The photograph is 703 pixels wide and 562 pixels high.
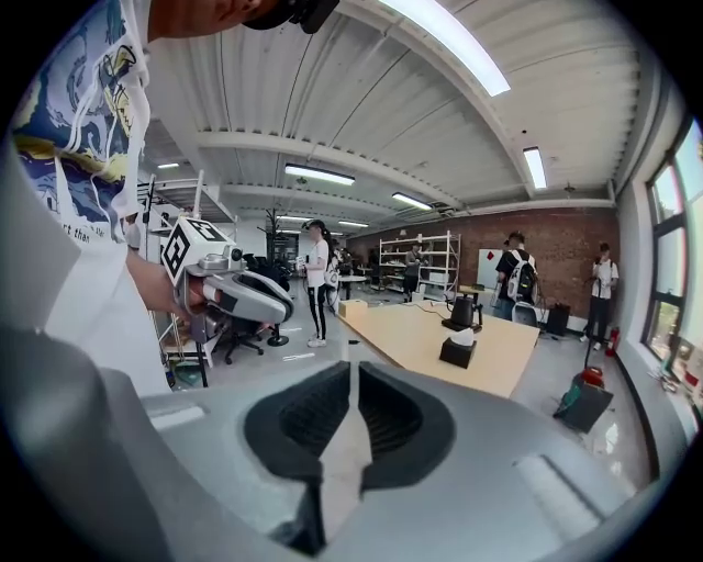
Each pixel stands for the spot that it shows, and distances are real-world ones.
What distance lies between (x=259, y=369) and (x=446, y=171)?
4.132 meters

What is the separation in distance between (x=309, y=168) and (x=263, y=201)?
2.794 meters

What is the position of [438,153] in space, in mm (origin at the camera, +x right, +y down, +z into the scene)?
(1335, -1992, 2037)

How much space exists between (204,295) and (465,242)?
4.991 m

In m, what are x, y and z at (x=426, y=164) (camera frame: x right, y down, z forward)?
(1.284, -2.039, 2.408)

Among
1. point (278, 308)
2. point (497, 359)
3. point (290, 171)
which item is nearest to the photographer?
point (278, 308)

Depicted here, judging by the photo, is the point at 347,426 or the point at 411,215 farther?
the point at 411,215

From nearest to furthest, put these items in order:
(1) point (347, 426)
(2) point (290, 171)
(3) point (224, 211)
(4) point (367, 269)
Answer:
(1) point (347, 426), (3) point (224, 211), (2) point (290, 171), (4) point (367, 269)

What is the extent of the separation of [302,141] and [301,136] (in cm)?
8.9

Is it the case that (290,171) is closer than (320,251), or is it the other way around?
(320,251)

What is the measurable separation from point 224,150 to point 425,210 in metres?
5.038

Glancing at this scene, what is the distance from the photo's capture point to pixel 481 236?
3468mm

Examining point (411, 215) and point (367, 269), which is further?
point (367, 269)

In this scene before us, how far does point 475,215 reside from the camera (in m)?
3.570

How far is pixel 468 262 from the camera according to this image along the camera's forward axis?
150.88 inches

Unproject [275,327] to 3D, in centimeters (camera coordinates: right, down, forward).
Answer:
(-105.4, 64.0, 206.5)

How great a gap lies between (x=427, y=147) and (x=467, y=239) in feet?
9.262

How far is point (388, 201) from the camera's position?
438.0 centimetres

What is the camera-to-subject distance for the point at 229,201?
12.294 ft

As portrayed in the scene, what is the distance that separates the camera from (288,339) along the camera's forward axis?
82.98 inches

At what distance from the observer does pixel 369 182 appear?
3363 millimetres

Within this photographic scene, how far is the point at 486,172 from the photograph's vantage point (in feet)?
7.245

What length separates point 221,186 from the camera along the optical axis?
2761mm
